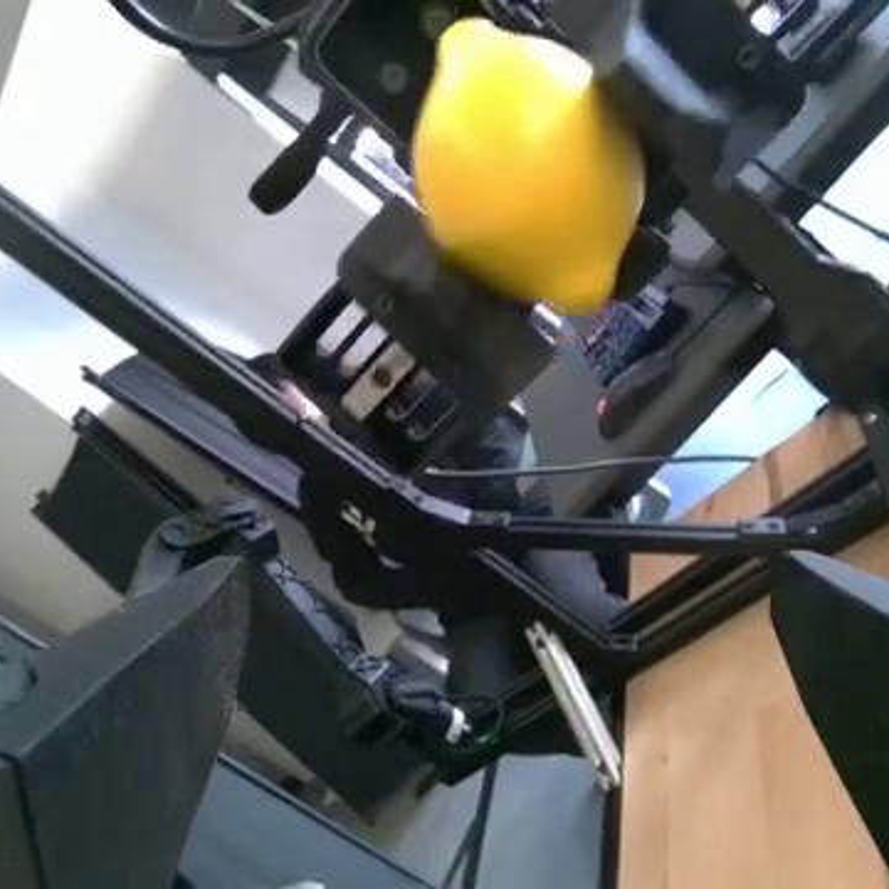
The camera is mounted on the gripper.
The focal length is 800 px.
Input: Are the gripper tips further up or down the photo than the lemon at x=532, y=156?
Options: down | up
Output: down
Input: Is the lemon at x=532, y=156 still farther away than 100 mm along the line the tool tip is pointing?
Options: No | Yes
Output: No
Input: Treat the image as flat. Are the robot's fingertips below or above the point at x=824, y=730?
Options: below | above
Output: above
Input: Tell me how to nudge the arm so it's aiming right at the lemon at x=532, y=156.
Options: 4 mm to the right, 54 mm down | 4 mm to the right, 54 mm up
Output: 4 mm to the right, 54 mm up
